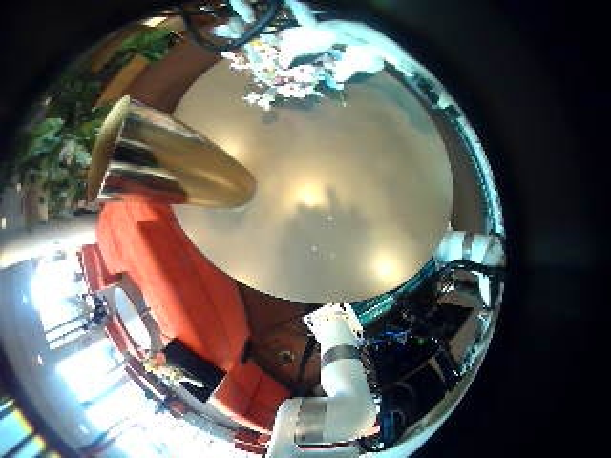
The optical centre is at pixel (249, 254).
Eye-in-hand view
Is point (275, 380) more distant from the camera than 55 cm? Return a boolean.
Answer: True
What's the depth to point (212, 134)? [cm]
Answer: 30.4
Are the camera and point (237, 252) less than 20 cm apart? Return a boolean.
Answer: False
